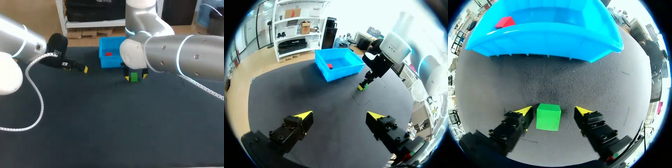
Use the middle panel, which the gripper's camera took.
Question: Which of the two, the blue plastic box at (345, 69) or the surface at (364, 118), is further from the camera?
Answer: the blue plastic box at (345, 69)

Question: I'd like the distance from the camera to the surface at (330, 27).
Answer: roughly 1451 mm

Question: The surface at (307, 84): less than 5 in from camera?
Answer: no

